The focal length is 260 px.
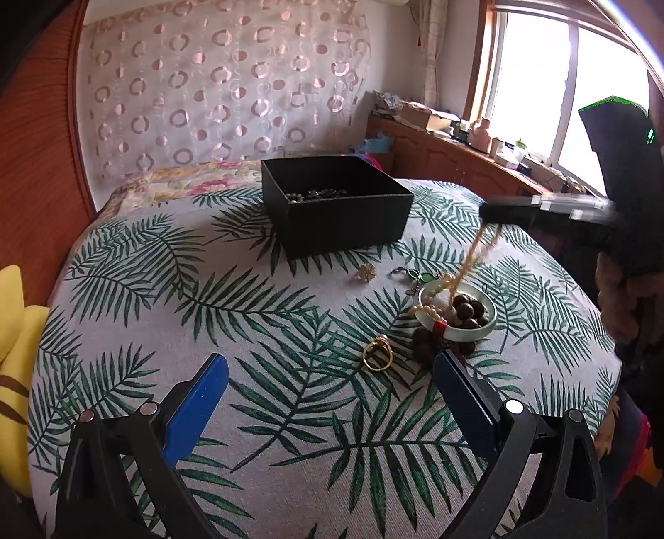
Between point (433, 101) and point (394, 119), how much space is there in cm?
40.7

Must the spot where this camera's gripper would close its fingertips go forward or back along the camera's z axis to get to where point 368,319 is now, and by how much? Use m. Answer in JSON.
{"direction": "forward", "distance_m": 0.056}

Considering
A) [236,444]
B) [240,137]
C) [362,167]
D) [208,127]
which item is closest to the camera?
[236,444]

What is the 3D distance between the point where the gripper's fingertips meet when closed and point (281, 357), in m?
0.04

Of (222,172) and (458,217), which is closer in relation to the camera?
(458,217)

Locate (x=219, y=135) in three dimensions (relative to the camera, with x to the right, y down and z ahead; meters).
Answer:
(-0.849, -1.116, 1.569)

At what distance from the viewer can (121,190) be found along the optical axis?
0.86m

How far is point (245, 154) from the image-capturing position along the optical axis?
1768 millimetres

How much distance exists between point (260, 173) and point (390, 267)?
1119 millimetres

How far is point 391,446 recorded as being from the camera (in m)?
0.12

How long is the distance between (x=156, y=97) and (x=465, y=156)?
2125 mm

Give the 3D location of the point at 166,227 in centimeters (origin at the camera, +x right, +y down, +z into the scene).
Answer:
(-19.3, -6.5, 24.9)

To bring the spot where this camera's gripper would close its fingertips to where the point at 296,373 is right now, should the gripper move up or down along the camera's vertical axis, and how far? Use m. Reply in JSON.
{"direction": "down", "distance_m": 0.021}

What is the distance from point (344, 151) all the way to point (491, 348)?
2.22 meters

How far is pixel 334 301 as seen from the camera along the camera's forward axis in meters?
0.20

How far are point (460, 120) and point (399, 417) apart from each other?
2.06 metres

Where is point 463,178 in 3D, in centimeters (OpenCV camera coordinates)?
(78.9, -62.2, 129.1)

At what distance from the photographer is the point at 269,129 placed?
1709mm

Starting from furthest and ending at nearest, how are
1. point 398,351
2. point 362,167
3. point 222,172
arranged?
point 222,172 → point 362,167 → point 398,351

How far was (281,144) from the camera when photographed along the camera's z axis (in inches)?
72.22

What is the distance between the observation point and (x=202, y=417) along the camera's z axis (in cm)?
7.8

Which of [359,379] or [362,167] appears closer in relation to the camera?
[359,379]

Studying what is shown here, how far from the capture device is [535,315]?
0.679ft

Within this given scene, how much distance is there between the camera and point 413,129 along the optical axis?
1.52 metres

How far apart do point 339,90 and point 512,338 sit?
85.62 inches

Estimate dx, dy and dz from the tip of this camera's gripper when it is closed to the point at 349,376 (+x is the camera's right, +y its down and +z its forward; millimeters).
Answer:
(11, 24, 21)

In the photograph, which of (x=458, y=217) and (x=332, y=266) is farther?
(x=458, y=217)
